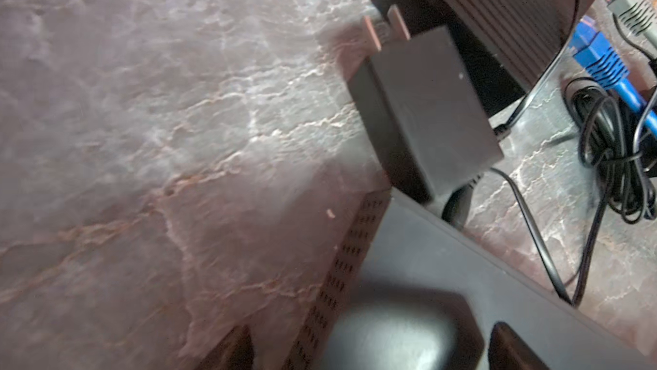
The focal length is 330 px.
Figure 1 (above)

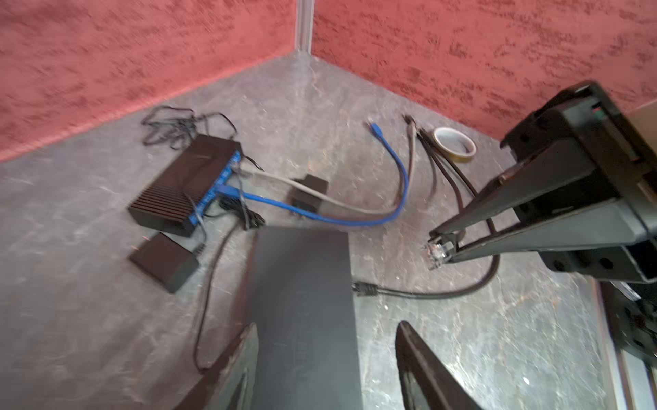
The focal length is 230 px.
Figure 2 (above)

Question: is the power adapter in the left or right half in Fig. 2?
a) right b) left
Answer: b) left

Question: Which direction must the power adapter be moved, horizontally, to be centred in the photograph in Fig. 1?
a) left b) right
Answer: a) left

